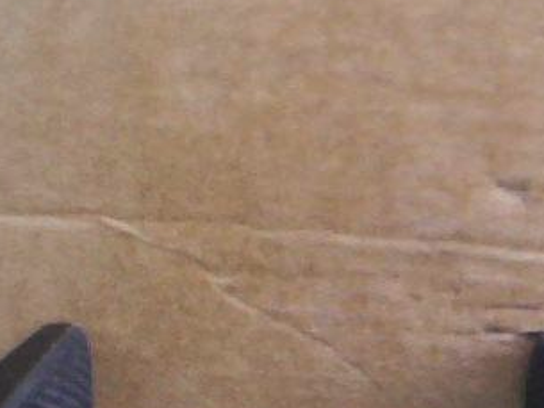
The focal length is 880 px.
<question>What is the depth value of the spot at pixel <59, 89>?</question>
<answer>Roughly 105 millimetres.</answer>
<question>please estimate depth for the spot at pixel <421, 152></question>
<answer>Roughly 106 millimetres.</answer>
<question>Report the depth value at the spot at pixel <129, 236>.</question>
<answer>Roughly 116 millimetres.</answer>
